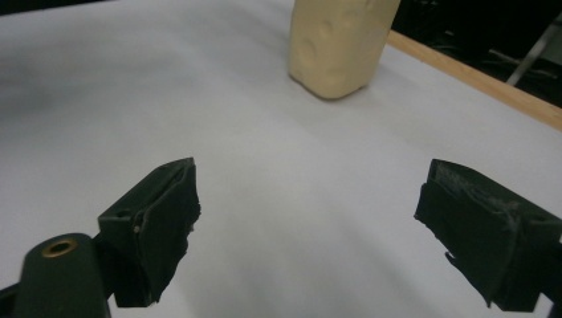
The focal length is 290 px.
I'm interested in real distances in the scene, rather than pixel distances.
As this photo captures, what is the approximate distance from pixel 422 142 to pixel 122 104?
304 millimetres

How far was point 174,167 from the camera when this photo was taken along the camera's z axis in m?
0.087

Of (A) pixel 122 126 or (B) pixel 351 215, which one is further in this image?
(A) pixel 122 126

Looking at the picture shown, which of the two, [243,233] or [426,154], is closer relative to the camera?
[243,233]

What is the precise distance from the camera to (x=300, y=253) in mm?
199

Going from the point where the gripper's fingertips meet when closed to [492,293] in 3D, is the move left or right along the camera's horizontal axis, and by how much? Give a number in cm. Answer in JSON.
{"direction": "right", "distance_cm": 4.2}

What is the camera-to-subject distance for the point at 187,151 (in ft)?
0.832

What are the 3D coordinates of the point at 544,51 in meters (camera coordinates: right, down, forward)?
(1.159, -0.474, 1.262)

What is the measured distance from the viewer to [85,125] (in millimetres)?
266

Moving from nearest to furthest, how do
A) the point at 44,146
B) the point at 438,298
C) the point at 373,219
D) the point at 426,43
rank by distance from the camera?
1. the point at 438,298
2. the point at 373,219
3. the point at 44,146
4. the point at 426,43

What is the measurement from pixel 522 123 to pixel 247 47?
1.123 ft

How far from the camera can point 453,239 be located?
80mm

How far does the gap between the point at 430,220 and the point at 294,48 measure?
0.260 m

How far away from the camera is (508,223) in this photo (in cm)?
6.4

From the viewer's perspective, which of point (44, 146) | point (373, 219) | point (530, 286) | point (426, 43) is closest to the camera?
point (530, 286)

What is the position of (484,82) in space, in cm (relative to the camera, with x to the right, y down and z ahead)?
(29.4, -11.0, 41.2)

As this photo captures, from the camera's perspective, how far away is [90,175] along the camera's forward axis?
0.229 metres

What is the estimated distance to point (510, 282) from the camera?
0.065 meters

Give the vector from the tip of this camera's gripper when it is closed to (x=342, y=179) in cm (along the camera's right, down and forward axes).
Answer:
(4.4, 1.1, 13.4)

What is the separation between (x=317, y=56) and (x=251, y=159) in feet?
0.412

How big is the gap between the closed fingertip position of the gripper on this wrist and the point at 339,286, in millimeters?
110

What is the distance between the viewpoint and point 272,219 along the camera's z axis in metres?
0.215

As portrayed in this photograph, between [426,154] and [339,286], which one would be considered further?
[426,154]

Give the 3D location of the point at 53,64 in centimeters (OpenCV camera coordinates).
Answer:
(-26.0, -10.8, 32.8)

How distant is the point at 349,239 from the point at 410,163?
105 millimetres

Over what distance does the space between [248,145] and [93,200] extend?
12.9 centimetres

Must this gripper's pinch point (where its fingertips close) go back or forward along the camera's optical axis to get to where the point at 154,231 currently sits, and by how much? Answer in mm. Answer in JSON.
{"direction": "back", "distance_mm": 44}
